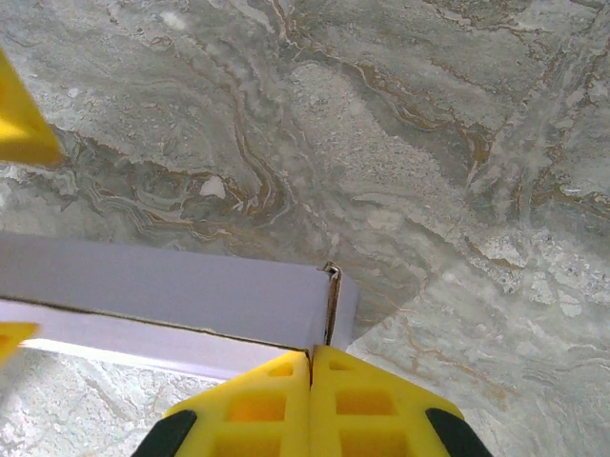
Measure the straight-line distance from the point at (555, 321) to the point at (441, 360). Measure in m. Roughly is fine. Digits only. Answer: 0.07
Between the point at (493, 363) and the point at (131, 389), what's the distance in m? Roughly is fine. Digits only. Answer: 0.24
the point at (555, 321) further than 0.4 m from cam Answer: no
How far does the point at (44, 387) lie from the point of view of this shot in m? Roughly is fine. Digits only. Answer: 0.27
